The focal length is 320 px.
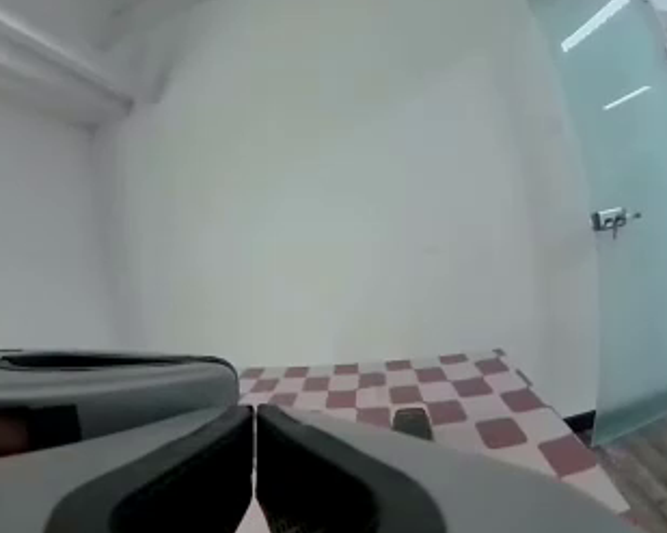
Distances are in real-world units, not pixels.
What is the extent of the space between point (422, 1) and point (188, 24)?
3.945ft

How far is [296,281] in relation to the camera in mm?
1460

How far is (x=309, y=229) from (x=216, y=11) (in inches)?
50.10

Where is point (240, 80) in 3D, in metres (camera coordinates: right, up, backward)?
(-0.414, 0.896, -1.377)

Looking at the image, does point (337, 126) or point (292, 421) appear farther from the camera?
point (337, 126)

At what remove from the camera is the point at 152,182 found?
1.462 m

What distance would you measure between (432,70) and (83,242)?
190.8 cm

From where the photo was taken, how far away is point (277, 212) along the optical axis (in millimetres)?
1434

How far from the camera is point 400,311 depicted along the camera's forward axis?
143.7 centimetres

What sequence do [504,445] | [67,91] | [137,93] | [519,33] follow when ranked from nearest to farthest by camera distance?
[504,445] → [67,91] → [519,33] → [137,93]

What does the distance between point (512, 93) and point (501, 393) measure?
1.270m

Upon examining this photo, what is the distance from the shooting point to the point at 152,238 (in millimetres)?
1493

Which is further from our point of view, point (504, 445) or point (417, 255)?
point (417, 255)

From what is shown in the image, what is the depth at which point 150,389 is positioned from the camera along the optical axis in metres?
0.085

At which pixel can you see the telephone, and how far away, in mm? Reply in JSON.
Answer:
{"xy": [417, 424], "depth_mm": 482}

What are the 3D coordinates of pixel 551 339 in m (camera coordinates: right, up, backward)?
(0.974, -0.327, -1.383)

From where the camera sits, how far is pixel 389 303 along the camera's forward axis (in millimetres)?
1437

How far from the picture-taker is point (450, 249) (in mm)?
1398
